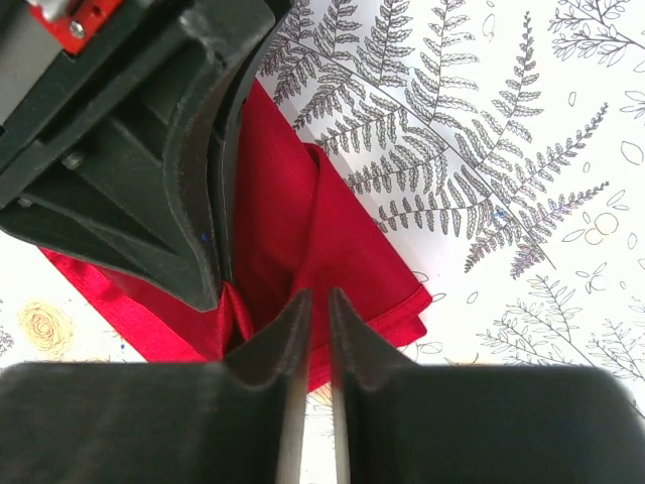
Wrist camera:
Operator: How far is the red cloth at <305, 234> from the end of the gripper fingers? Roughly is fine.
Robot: I estimate 31 mm.
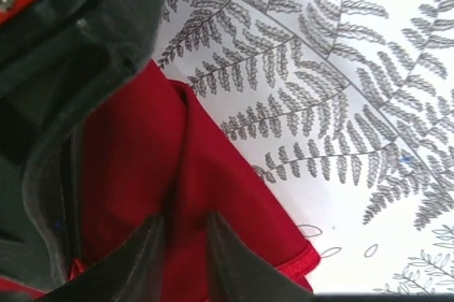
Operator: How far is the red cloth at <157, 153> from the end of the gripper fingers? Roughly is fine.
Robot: I estimate 26 mm.
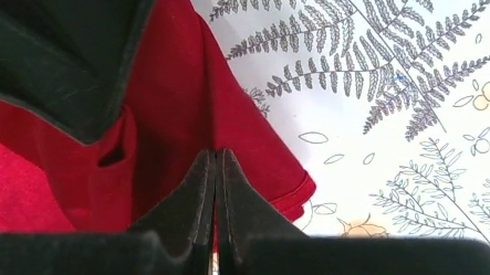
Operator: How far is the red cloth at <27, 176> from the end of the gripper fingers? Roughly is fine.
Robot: I estimate 96 mm.
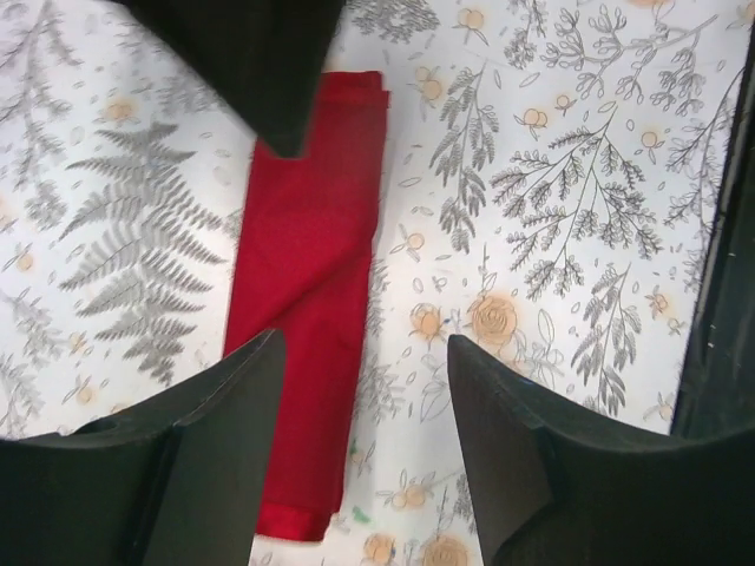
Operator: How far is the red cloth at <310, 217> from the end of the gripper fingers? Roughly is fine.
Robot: I estimate 114 mm.
